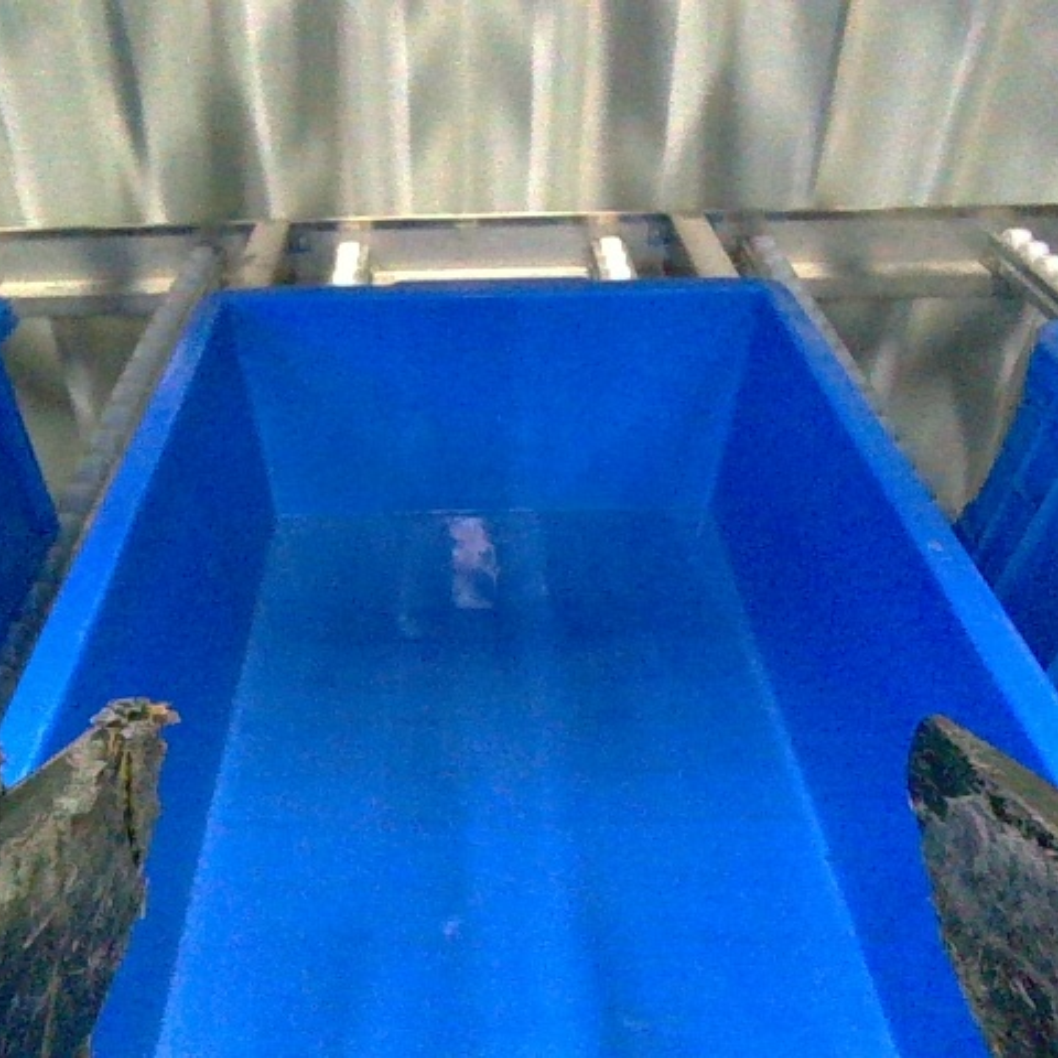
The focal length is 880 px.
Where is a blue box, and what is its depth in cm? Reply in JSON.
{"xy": [549, 607], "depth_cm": 58.2}
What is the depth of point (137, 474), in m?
0.414
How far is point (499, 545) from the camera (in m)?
0.629
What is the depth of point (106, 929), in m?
0.088
